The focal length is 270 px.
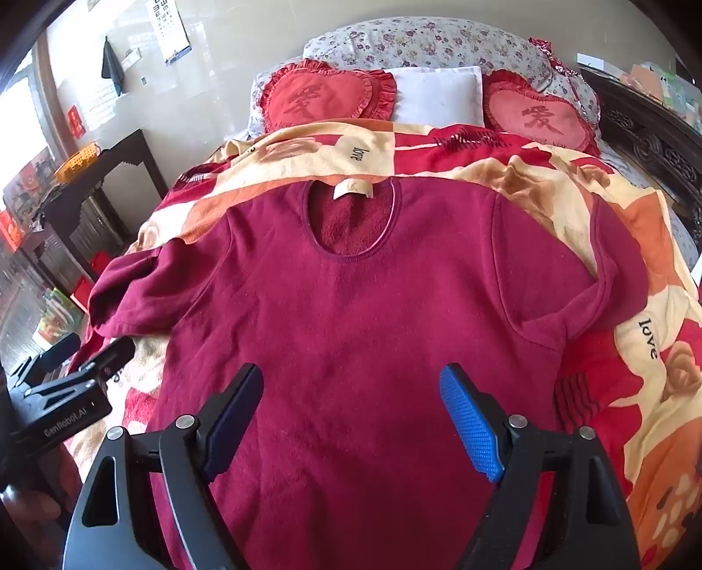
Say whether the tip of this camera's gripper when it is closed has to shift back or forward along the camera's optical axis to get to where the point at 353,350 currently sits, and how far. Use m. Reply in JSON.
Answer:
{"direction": "forward", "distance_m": 0.089}

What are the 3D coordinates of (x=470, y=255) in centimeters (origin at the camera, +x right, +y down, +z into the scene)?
(10.9, -3.6, 23.0)

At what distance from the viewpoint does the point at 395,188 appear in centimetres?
26.9

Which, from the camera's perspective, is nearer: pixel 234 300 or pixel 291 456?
pixel 291 456

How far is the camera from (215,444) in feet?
0.213

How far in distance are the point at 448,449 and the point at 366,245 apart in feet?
0.642

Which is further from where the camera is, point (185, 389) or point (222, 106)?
point (222, 106)

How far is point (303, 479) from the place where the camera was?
15.8 cm

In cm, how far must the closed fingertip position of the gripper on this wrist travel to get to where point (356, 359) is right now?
8.5

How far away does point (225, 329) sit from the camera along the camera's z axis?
0.247m

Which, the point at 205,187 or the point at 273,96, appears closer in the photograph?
the point at 205,187

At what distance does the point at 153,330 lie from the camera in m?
0.243

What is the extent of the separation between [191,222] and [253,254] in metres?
0.156

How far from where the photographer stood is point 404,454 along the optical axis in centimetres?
16.1

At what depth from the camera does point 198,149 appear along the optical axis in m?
1.213

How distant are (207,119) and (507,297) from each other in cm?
156.1

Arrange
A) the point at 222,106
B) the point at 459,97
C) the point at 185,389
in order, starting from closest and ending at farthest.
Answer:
the point at 185,389, the point at 459,97, the point at 222,106

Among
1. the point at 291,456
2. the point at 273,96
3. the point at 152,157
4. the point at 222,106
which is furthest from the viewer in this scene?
the point at 152,157

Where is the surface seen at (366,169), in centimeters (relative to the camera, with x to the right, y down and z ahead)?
(1.9, -16.9, 33.8)

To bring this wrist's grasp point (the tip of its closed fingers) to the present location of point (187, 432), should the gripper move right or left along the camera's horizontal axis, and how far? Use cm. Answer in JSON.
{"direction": "left", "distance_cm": 5.1}

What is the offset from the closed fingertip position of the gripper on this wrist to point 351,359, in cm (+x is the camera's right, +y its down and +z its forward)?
(-0.2, 1.6, 8.5)

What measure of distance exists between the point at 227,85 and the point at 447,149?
123.2 cm

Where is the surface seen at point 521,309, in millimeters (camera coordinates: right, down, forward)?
(144, 12, 197)

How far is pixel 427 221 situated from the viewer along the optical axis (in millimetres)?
252

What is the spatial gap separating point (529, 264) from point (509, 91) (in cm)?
77.8

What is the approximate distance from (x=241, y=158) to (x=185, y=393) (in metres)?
0.439

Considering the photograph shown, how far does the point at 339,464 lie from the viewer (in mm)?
163
